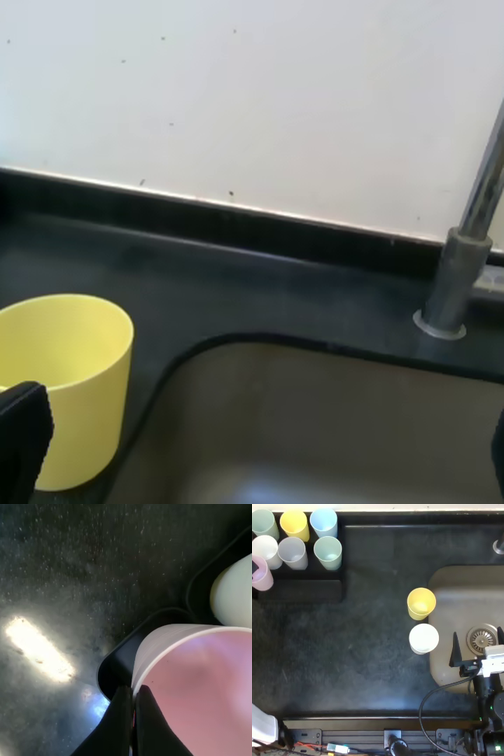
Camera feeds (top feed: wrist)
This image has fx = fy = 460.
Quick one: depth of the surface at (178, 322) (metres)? roughly 0.38 m
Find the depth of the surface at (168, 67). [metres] roughly 0.45 m
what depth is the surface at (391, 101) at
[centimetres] roughly 43 cm
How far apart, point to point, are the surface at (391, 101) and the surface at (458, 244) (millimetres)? roughly 155 mm
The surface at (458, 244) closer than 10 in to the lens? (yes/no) no
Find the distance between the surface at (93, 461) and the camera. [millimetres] roughly 243 mm
